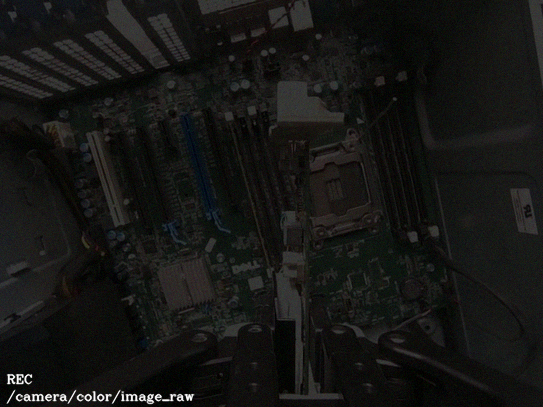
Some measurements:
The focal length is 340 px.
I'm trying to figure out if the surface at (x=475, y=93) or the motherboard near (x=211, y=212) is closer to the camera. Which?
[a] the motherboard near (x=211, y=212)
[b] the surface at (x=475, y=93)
b
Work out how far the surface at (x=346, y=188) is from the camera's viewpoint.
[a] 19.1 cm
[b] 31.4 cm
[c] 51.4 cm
b
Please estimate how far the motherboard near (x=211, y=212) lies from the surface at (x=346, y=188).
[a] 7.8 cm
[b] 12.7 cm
b
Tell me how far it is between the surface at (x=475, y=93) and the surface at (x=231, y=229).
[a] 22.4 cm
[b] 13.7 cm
a
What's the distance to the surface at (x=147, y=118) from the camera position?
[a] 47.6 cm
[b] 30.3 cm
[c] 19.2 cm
b
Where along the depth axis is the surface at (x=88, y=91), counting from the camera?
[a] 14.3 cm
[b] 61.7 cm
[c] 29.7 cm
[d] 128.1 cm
c
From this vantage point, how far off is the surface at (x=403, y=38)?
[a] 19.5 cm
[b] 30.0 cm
b
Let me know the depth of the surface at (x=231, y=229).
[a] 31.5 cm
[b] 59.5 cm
a
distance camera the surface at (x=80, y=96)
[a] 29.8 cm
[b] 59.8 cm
a
